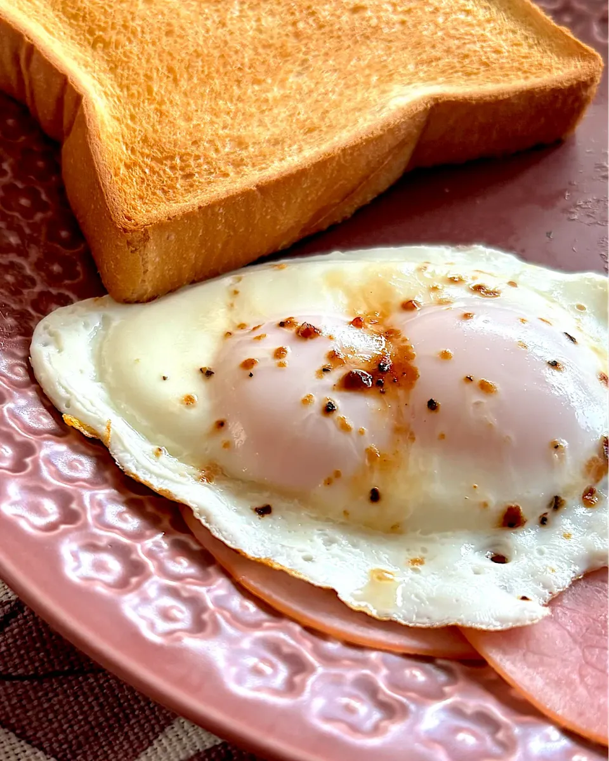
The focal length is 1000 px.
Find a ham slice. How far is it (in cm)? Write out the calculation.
Location: (330, 606)
Opposite edges: (184, 516), (478, 658)
Size in the image = √((478 - 184)² + (658 - 516)²) = 326 px
Physical size ≈ 6.2 cm
Distance = focal length × physical size / size in the image = 1000 × 6.2 / 326 = 19.0 cm
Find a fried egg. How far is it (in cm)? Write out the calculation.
Location: (364, 420)
Opposite edges: (31, 356), (606, 470)
Size in the image = √((606 - 31)² + (470 - 356)²) = 586 px
Physical size ≈ 11.9 cm
Distance = focal length × physical size / size in the image = 1000 × 11.9 / 586 = 20.3 cm
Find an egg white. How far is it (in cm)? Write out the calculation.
Location: (291, 520)
Opposite edges: (40, 324), (606, 553)
Size in the image = √((606 - 40)² + (553 - 324)²) = 611 px
Physical size ≈ 12.5 cm
Distance = focal length × physical size / size in the image = 1000 × 12.5 / 611 = 20.5 cm
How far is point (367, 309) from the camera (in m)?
0.220
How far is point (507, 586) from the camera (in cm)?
19.4
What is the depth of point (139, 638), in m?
0.178
